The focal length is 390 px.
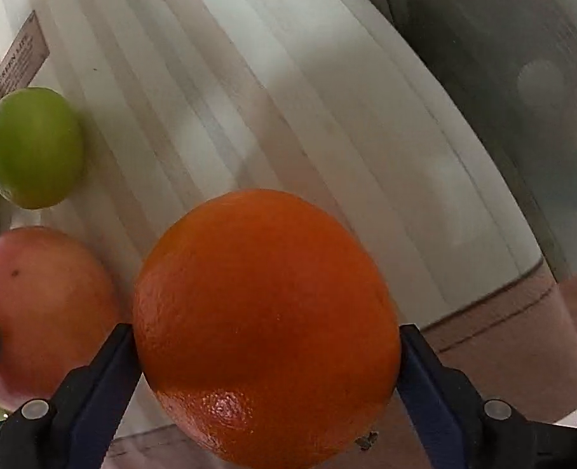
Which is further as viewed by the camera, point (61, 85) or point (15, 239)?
point (61, 85)

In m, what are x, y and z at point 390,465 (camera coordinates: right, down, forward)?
(0.047, 0.103, 0.149)

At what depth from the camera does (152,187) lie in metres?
0.171

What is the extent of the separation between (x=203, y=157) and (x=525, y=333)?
0.145m

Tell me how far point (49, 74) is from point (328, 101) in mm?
173

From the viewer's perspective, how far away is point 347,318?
0.090 m

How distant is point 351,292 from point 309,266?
12 mm

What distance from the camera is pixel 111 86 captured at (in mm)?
172

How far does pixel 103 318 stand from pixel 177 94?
10.4 centimetres

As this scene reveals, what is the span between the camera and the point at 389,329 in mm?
95

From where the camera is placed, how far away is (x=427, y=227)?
0.131 m

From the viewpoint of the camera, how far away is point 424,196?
0.130 m

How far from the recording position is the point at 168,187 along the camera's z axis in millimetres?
168

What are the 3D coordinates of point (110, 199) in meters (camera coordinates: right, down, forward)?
(-0.089, -0.017, 0.183)

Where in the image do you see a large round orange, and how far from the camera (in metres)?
(266, 328), 0.086 metres

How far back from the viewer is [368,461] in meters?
0.153

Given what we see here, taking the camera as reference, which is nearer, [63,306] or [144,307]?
[144,307]

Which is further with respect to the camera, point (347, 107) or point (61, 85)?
point (61, 85)
